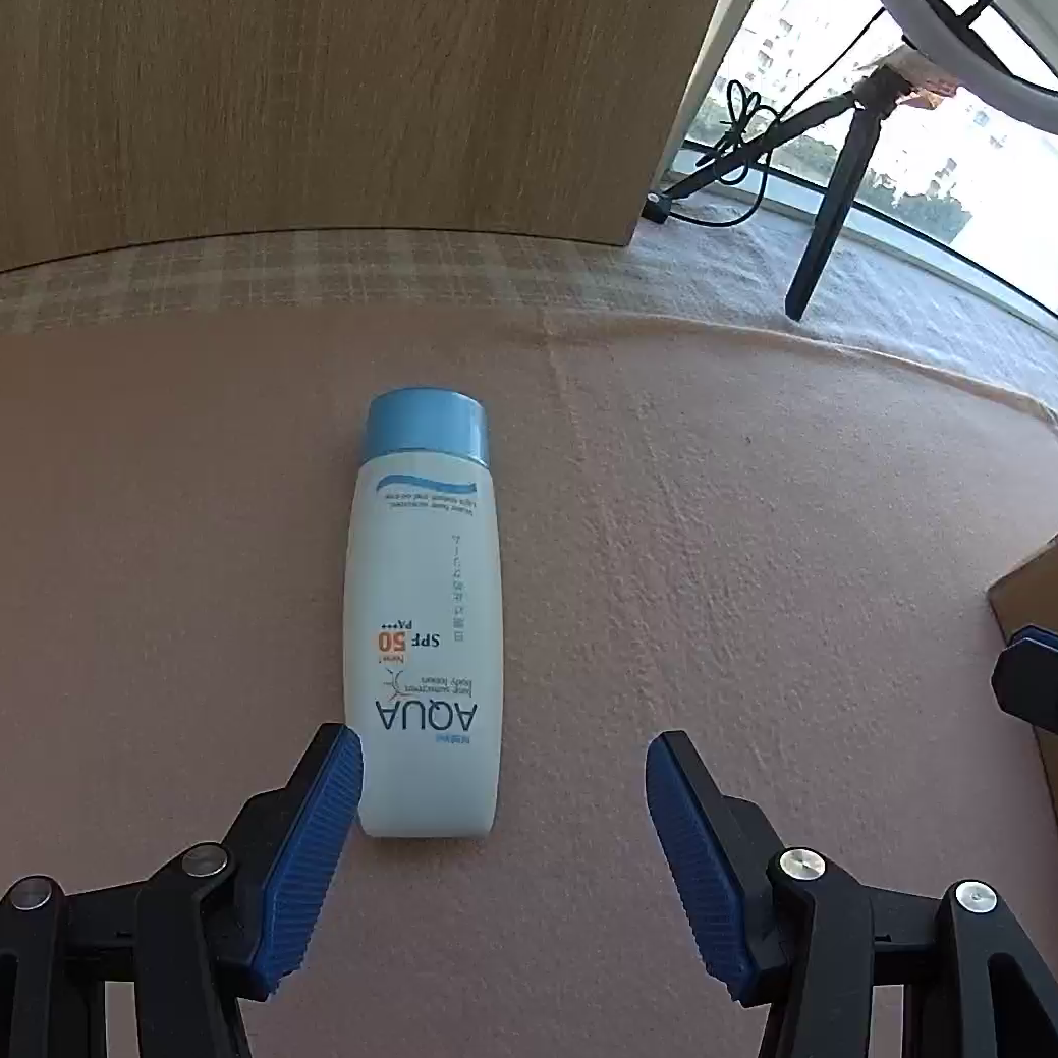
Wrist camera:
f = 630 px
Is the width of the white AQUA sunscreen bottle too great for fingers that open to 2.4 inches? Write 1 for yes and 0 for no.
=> 0
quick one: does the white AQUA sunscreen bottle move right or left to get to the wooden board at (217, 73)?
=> Left
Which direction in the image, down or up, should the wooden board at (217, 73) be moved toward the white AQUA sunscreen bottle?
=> Down
